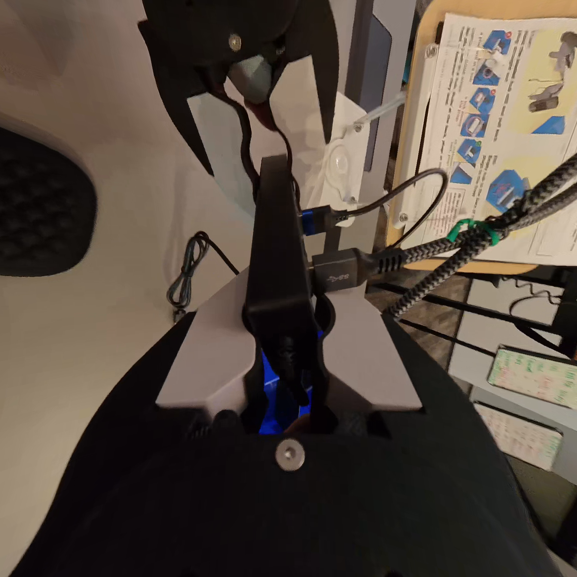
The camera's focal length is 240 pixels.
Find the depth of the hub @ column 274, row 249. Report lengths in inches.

The camera is 3.7 inches from the hub @ column 274, row 249.

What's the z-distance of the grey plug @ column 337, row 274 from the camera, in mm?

Maybe 96 millimeters.

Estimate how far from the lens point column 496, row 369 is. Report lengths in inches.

45.7 inches or so.

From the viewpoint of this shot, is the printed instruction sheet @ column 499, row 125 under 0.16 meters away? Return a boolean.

false

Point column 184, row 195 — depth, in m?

Roughly 0.319 meters.

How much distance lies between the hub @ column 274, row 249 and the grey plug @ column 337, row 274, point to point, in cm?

They're about 2.7 centimeters apart.

